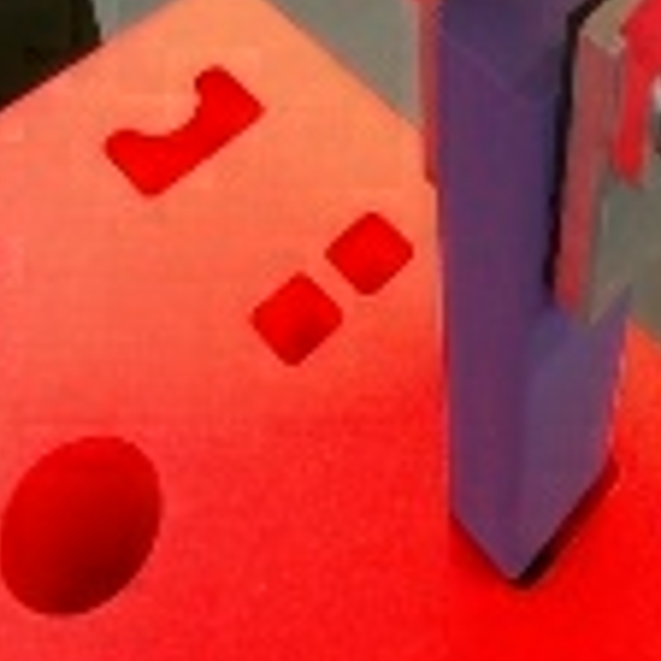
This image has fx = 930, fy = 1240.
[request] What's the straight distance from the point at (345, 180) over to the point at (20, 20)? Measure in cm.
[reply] 15.0 centimeters
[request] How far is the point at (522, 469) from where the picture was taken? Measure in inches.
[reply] 6.5 inches
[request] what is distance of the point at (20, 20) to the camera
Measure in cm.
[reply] 34.7 centimeters
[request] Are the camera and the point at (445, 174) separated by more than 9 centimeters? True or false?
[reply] true
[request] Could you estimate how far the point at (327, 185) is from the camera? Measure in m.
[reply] 0.259 meters
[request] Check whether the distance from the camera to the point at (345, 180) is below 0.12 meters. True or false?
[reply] false
